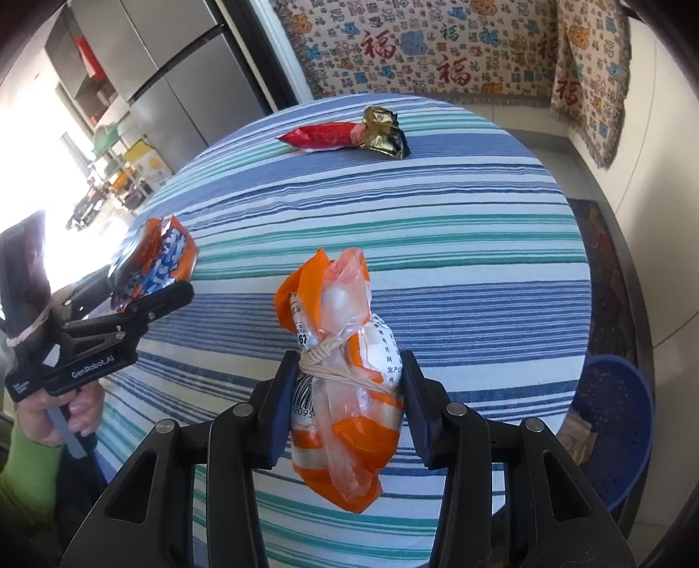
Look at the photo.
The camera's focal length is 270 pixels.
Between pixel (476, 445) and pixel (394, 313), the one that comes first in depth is pixel (476, 445).
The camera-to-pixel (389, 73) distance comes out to 72 centimeters.
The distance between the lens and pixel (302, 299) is 12 centimeters.
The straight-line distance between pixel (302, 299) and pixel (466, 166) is 22 centimeters.
